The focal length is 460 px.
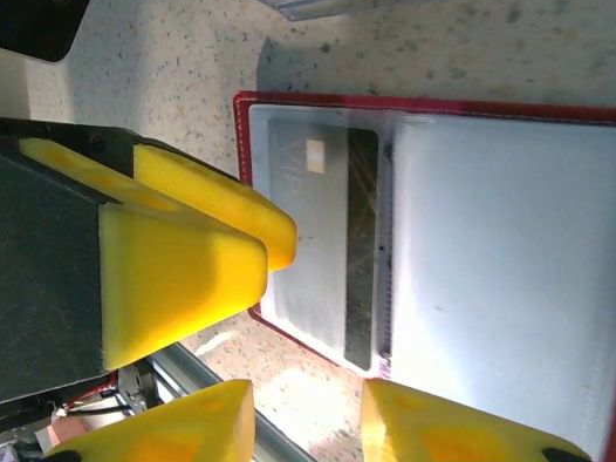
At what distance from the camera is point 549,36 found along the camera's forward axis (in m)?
0.102

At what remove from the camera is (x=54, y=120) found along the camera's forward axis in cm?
42.1

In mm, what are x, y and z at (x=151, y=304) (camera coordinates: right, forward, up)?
(-32, 94, -15)

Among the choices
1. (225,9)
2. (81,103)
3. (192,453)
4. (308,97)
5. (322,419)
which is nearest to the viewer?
(192,453)

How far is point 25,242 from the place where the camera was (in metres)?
0.090

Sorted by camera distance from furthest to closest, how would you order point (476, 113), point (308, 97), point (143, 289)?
point (308, 97)
point (476, 113)
point (143, 289)

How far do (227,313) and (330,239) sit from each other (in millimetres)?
62

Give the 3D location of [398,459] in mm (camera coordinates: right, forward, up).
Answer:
(12, 62, -31)

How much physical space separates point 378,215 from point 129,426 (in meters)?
0.093

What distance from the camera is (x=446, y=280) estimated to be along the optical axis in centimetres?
12.8

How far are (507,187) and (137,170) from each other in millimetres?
112

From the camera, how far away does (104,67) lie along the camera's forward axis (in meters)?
0.296

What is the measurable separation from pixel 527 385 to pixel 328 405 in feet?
0.347

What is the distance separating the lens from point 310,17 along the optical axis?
153mm

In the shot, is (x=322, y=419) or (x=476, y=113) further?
(x=322, y=419)

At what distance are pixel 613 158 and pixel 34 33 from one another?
0.497ft

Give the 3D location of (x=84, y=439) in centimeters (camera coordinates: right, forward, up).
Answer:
(-3.3, 6.7, -3.1)

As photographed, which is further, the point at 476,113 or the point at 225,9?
the point at 225,9

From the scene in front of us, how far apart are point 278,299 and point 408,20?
117mm

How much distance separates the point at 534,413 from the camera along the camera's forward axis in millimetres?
118

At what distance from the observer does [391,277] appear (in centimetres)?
14.3

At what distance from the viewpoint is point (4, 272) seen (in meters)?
0.092

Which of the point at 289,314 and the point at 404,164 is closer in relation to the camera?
the point at 404,164
